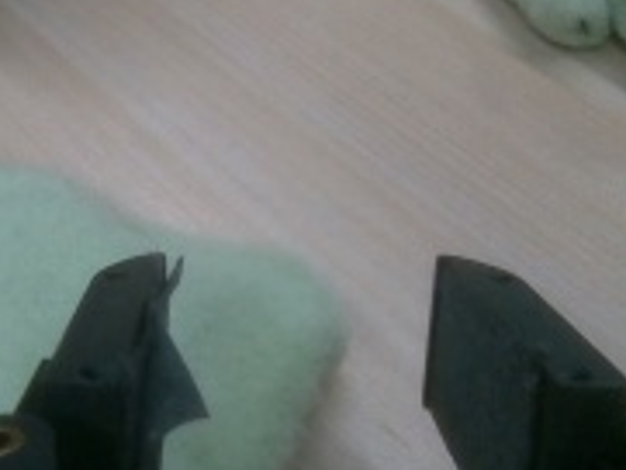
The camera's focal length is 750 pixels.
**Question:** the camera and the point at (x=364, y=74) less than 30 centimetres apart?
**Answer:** Yep

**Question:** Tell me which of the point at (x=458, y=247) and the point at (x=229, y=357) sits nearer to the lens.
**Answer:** point at (x=229, y=357)

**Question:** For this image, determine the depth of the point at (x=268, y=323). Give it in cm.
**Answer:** 13.3

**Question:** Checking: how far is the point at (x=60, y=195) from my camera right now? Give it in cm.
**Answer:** 14.4

